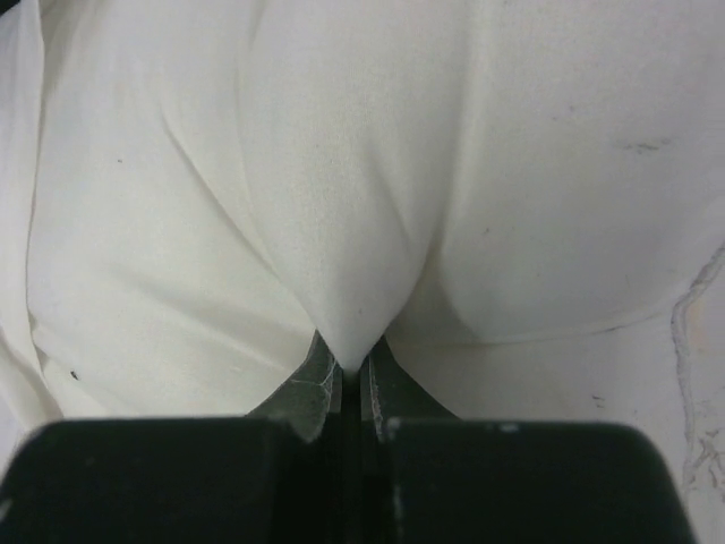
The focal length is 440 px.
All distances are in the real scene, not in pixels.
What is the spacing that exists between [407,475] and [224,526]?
1.3 centimetres

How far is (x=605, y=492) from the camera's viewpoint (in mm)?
31

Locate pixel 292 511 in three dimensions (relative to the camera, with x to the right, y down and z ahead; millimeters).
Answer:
(-7, 24, 44)

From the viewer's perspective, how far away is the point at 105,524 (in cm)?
3.0

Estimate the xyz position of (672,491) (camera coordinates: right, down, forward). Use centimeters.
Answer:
(2.3, 1.6, 3.2)

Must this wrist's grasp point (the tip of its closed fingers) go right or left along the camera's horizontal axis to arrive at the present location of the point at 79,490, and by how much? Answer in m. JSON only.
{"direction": "left", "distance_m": 0.018}

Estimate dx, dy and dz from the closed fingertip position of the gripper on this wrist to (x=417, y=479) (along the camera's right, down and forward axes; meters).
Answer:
(0.006, -0.006, -0.117)

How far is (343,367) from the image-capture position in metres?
0.106

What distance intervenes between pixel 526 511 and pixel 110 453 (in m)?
0.031

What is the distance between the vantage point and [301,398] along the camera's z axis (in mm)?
86

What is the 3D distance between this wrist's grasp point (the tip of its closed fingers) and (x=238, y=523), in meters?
0.119

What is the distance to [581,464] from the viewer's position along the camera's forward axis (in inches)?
1.27

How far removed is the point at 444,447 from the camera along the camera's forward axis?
0.109 feet

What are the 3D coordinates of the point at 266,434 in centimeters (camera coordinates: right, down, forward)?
(-0.7, 1.3, 3.5)

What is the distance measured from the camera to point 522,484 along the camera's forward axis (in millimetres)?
31

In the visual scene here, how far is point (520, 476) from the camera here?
0.032 m

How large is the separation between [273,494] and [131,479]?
1.0 centimetres

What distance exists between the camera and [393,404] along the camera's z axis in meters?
0.083
